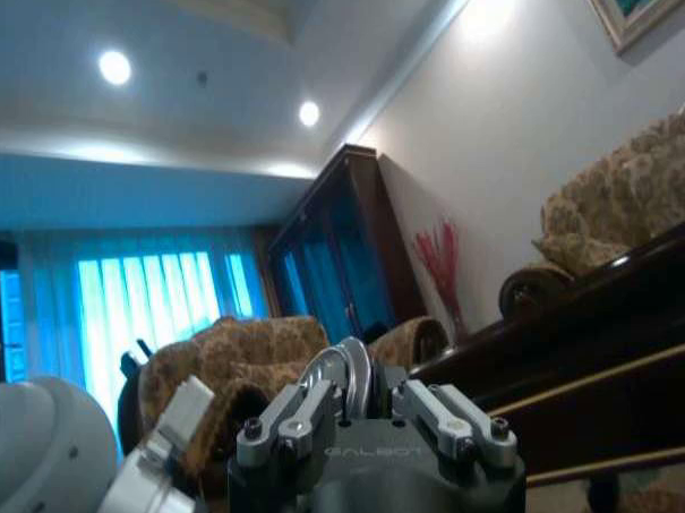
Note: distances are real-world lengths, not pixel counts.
distance the point at (148, 318) and the point at (676, 150)
Roughly is fine.
Answer:
3.9 m
Give me the depth of the point at (257, 71). Roughly is fine.
Answer:
2.9 m
please estimate depth for the point at (15, 9)
Roughly is fine.
Answer:
2.0 m
Which is nearer to us in this shot, the point at (148, 318) or the point at (676, 150)?
Answer:
the point at (676, 150)
Please report the distance between the lens and the point at (109, 190). Roughly is fine.
Answer:
3.0 m
How far back from the lens is the point at (25, 287)? Roughly is fine.
Answer:
2.9 m
Find the depth of the point at (162, 150). Roughly is fine.
Answer:
3.0 m
